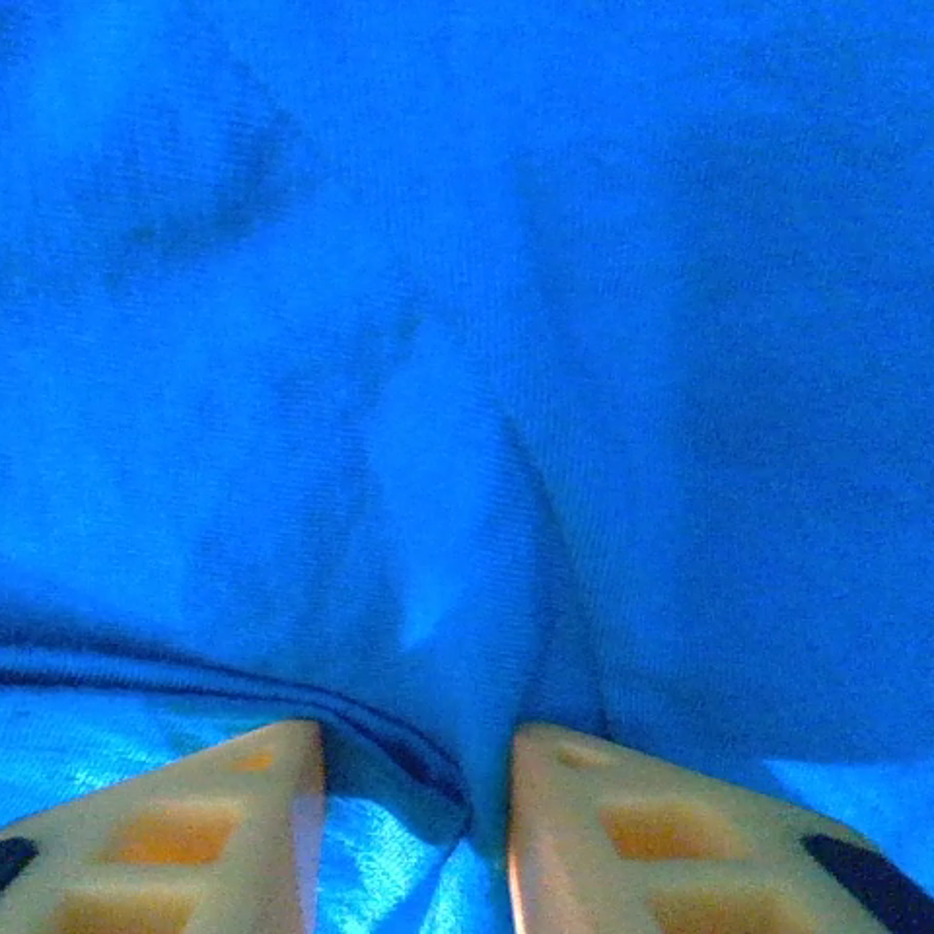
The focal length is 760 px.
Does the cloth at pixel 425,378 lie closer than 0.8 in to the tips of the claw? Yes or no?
no
